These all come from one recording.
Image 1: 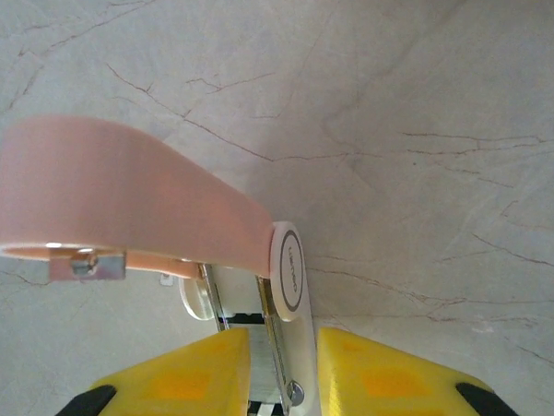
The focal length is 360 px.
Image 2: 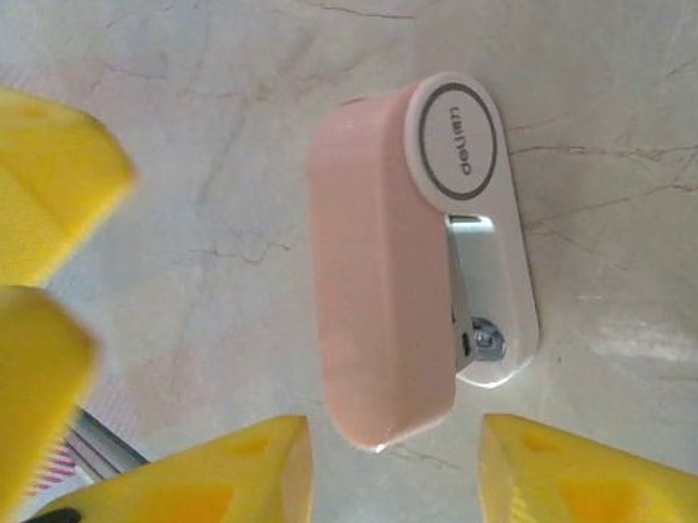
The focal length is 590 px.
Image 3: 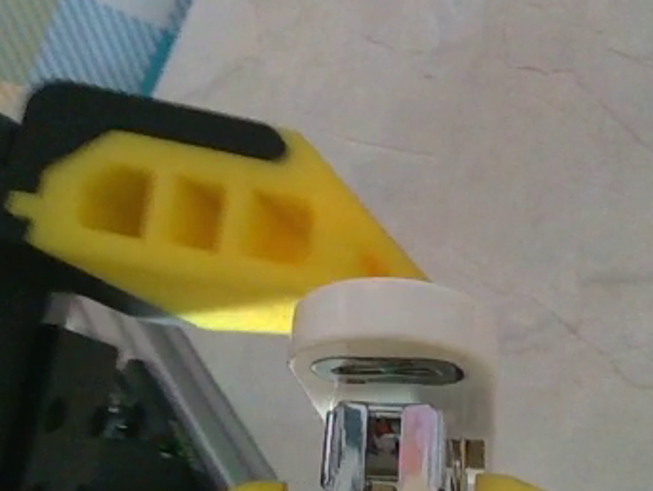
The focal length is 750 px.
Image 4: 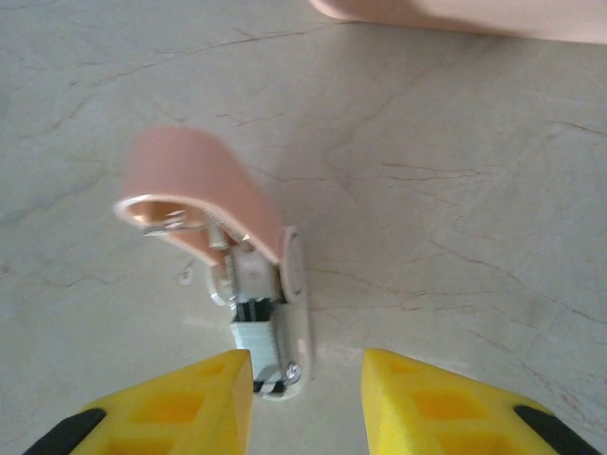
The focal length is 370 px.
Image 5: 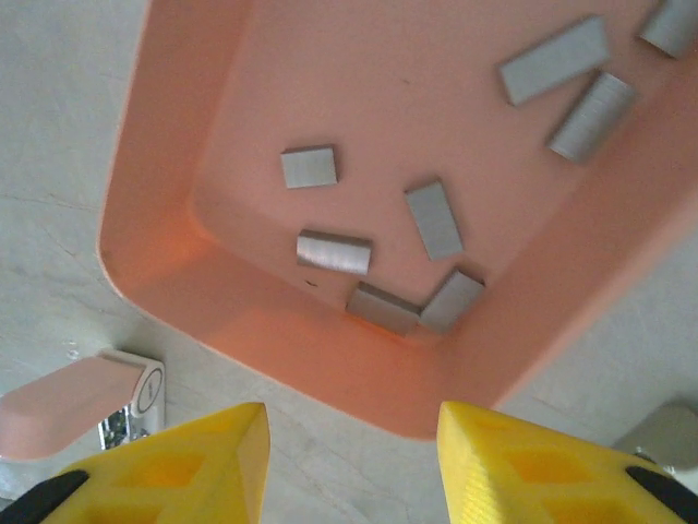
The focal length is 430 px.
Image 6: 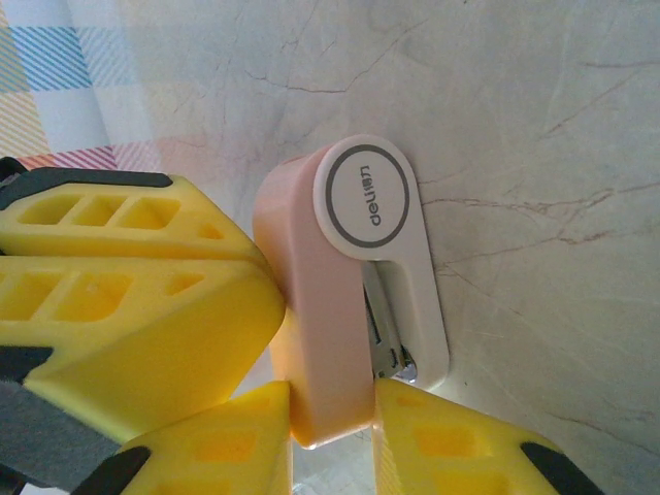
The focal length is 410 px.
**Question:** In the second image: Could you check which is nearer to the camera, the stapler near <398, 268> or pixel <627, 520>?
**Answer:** pixel <627, 520>

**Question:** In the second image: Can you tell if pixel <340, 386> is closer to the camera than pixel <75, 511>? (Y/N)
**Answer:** N

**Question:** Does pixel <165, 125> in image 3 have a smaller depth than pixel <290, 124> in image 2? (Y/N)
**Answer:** Y

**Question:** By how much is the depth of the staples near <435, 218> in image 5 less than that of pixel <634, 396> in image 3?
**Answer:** 10.0 centimetres

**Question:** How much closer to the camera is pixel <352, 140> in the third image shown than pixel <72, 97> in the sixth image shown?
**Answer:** 19.9 centimetres

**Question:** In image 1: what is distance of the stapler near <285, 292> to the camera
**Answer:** 8.7 centimetres

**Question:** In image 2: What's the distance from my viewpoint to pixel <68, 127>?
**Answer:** 11.2 centimetres

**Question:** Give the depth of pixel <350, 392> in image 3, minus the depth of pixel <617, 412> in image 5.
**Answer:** -8.5 centimetres

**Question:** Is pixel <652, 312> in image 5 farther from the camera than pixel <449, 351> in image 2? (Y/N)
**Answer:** Y

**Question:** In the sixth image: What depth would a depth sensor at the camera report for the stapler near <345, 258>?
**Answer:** 8.1 centimetres

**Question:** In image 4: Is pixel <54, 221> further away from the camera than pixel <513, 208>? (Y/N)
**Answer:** Y

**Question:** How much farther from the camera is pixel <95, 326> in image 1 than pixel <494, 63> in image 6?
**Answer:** 7.1 centimetres

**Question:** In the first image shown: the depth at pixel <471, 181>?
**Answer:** 9.1 centimetres

